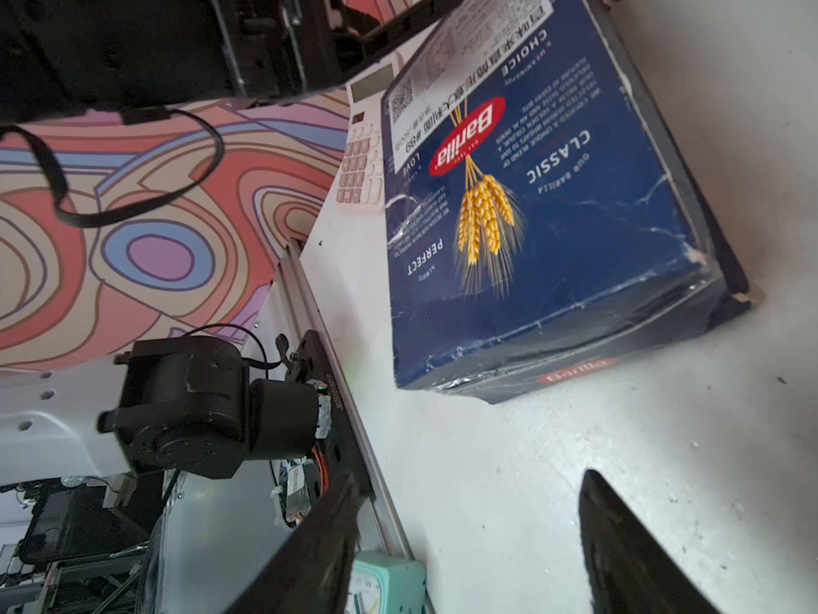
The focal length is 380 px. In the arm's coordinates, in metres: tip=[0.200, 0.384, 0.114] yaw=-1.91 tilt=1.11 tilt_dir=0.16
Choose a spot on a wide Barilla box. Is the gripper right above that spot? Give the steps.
Wide Barilla box: pixel (562, 258)
Going straight down, the gripper lands at: (632, 485)
Gap right in the picture ≈ 0.019 m, ignoring height (the point only appears left of the landing spot because of the viewpoint)
Gap up in the picture ≈ 0.067 m
Picture right, in the arm's axes = (cos(yaw), sin(yaw)) = (cos(-1.91), sin(-1.91)) = (-0.333, -0.943)
Picture up, in the arm's axes = (-sin(yaw), cos(yaw)) = (0.943, -0.333)
Move = gap right × picture right + gap up × picture up = 0.019 × (-0.333, -0.943) + 0.067 × (0.943, -0.333) = (0.057, -0.040) m
New position = tip + move = (0.200, 0.384) + (0.057, -0.040) = (0.257, 0.344) m
Length of the move = √(0.057² + (-0.040)²) = 0.070 m
Lined up (within 0.02 m)? 0.070 ≥ 0.02, so no
